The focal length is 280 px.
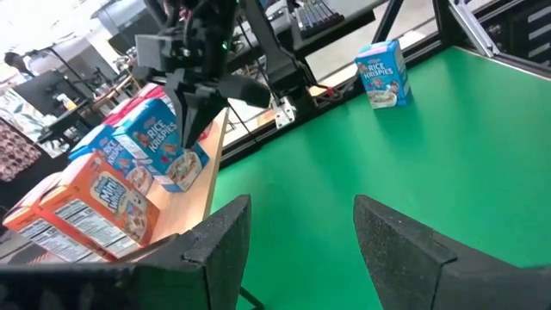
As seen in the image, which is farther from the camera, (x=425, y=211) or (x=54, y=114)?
(x=54, y=114)

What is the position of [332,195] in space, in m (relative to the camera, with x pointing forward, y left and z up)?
(0.469, -0.092, -0.064)

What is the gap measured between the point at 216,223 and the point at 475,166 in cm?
41.5

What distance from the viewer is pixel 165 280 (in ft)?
0.14

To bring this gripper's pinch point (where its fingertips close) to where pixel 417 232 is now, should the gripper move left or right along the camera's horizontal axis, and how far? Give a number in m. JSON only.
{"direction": "right", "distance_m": 0.027}

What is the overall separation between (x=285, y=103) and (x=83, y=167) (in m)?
0.54

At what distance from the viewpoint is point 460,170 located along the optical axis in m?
0.39

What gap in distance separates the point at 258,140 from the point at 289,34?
1.675 feet

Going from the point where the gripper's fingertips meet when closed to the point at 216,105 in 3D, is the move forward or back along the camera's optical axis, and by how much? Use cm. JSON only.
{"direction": "forward", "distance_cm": 24.0}

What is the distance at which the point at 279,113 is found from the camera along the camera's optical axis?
29.51 inches

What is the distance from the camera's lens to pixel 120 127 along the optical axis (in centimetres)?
36.3

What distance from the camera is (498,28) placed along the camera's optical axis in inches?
23.77

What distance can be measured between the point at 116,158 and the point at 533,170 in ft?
1.92

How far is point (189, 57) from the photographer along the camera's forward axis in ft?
0.95

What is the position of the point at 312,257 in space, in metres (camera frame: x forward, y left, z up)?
(0.402, -0.050, -0.143)

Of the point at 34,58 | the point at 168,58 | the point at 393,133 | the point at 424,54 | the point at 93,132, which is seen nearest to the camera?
the point at 168,58

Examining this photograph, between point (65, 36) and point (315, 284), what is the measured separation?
5394 mm

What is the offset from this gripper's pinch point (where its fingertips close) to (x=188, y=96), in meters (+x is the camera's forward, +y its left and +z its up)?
(0.224, 0.117, 0.092)

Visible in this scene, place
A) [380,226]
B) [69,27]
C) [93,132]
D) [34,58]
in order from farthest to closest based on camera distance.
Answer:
[69,27] > [34,58] > [93,132] > [380,226]

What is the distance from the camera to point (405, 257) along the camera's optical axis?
0.07 metres

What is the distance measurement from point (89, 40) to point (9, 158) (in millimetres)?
2232

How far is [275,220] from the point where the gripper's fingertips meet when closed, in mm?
398

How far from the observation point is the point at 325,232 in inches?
16.61

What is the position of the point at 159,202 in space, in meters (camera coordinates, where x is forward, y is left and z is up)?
(0.430, 0.183, -0.070)

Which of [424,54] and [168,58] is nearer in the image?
[168,58]

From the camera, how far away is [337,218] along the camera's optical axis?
431mm

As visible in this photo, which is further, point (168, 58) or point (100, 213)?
point (100, 213)
